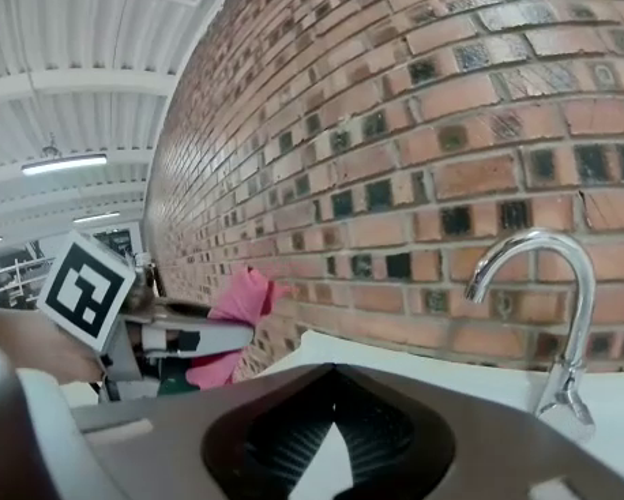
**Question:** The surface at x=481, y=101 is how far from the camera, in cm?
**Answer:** approximately 19.2 cm

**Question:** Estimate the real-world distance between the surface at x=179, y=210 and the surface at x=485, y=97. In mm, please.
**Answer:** approximately 1656 mm

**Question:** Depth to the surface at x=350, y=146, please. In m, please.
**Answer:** approximately 0.351 m

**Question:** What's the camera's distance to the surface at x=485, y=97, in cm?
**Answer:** approximately 18.7 cm

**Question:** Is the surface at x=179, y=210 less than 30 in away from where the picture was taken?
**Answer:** no

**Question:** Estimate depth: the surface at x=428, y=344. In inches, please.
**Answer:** approximately 11.8 in

